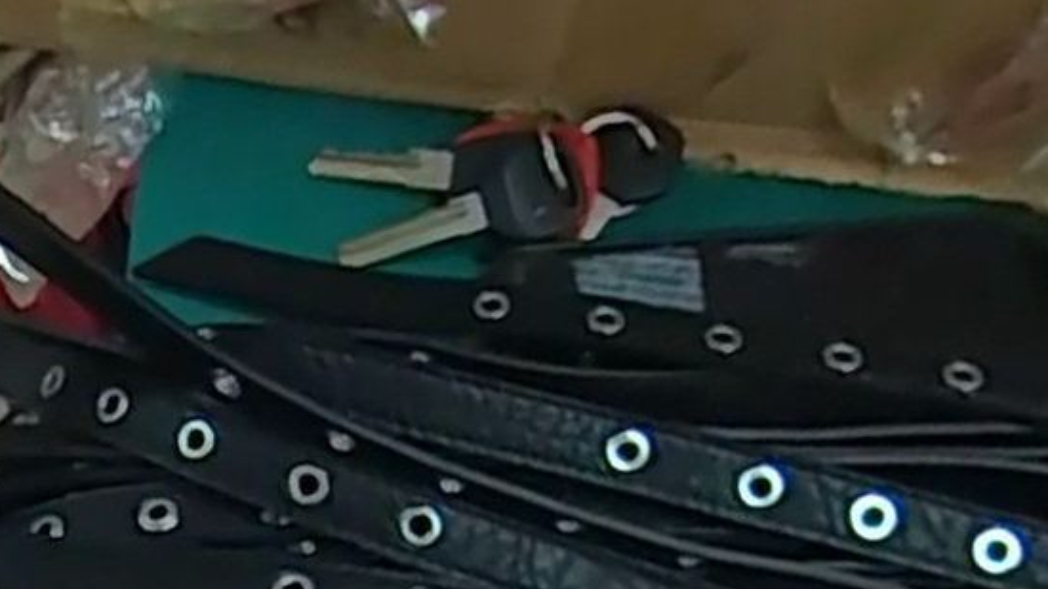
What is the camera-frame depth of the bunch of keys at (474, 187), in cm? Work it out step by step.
Edge pixels: (312, 176), (682, 135)
Physical span across the line of sight: about 10.6 cm
Span in the image = sqrt((682 - 312)^2 + (176 - 135)^2) = 372 px
Focal length: about 1470 px
Distance = focal length * physical span / span in the image = 1470 * 10.6 / 372 = 41.9 cm
